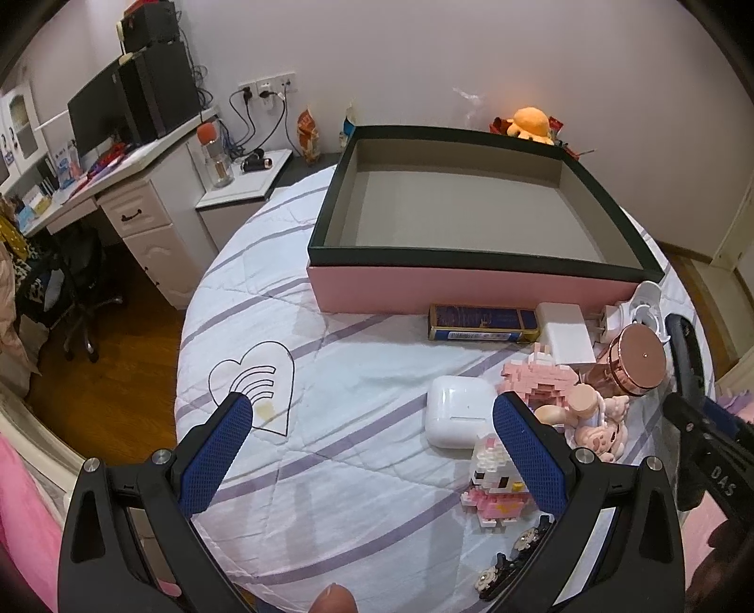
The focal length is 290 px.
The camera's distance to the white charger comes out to 0.16 m.
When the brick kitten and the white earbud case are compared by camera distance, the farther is the white earbud case.
